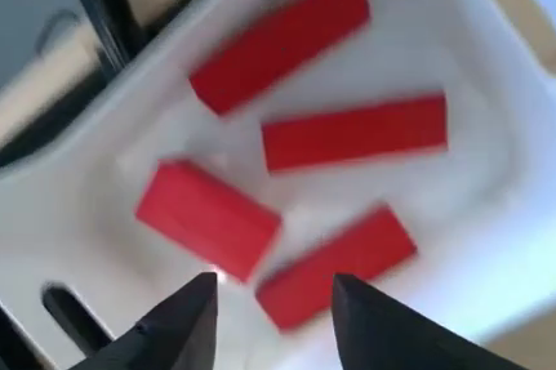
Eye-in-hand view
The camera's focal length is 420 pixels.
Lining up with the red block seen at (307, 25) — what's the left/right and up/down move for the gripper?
17 millimeters right, 74 millimeters up.
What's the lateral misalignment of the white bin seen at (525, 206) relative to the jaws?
117 millimeters right.
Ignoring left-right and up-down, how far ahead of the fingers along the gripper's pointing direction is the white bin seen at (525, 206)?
82 millimeters.
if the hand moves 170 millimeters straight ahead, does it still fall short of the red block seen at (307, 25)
No.
